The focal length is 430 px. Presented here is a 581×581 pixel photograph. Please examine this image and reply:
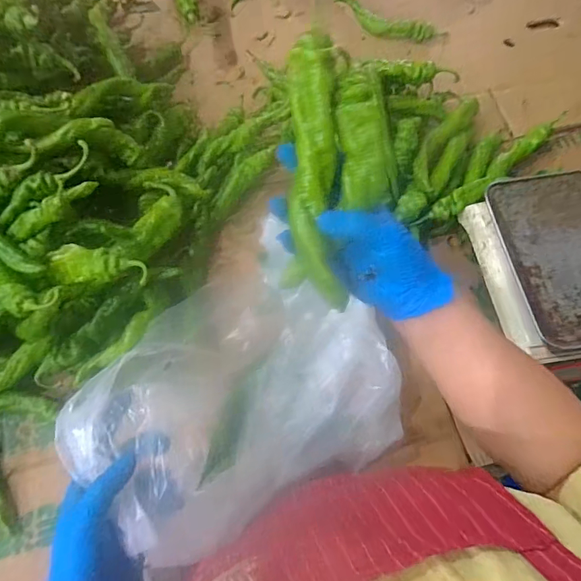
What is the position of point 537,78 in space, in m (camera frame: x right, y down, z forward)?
(0.465, -0.400, 0.787)

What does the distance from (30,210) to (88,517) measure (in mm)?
366

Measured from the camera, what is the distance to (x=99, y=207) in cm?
71.7

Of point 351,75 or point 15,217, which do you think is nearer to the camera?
point 351,75

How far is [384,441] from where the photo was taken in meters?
0.54

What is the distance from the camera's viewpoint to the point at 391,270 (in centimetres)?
36.6

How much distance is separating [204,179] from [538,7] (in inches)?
30.90

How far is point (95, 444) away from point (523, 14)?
1.07 meters

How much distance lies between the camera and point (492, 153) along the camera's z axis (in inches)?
27.15

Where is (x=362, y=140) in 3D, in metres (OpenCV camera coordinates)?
(0.057, -0.120, 0.335)

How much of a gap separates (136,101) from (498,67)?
68.0 centimetres

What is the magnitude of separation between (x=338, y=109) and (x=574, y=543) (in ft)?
1.06

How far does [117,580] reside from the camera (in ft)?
1.09

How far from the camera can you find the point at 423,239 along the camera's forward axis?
2.141ft

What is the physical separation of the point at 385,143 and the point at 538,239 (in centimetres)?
26.2

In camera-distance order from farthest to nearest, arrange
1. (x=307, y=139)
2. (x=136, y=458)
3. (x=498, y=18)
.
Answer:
(x=498, y=18) → (x=136, y=458) → (x=307, y=139)

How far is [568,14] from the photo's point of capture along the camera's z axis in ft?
2.73

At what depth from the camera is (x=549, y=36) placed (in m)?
0.82

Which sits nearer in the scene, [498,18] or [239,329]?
[239,329]

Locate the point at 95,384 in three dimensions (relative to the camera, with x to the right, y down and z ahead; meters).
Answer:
(-0.184, 0.088, 0.406)

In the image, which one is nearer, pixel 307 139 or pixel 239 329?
pixel 307 139

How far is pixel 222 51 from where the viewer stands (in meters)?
0.84

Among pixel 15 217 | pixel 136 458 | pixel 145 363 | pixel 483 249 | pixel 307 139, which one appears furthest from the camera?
pixel 483 249
